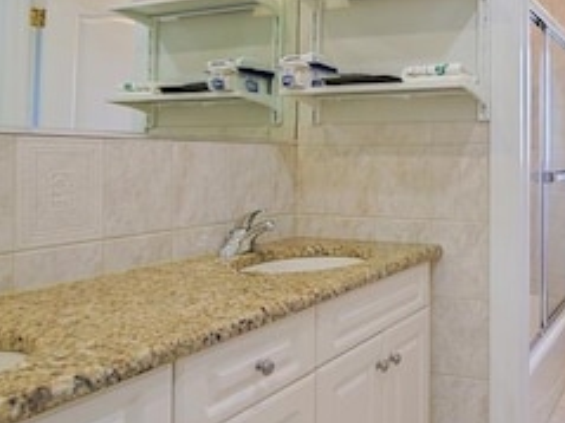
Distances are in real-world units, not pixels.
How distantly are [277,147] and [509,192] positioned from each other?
0.84 metres

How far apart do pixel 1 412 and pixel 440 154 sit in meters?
1.37

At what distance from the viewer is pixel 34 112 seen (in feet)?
4.71

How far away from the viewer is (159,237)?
1.69m

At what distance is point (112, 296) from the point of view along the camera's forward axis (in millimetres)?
1340

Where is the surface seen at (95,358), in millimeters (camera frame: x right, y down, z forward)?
(-241, 198, 930)

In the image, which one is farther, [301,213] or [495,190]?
[301,213]

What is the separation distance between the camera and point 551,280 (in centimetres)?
261

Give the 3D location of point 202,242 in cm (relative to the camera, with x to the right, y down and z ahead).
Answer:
(-20, 8, 181)

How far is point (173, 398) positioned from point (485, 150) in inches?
45.8

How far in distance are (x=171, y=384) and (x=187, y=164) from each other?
2.78 feet

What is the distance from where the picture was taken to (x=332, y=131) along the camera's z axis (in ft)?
6.66

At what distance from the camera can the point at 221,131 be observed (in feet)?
6.42

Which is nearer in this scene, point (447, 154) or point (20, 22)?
point (20, 22)

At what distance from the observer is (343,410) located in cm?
145

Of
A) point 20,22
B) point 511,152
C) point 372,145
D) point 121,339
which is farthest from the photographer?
point 372,145

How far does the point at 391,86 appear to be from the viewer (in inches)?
64.8

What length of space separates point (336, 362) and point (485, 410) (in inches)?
27.6

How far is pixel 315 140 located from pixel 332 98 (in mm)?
171

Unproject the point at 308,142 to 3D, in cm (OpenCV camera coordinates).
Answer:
(12, -26, 209)

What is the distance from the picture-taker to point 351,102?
1.97 meters

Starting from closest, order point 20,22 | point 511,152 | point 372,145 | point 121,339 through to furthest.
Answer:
point 121,339 < point 20,22 < point 511,152 < point 372,145
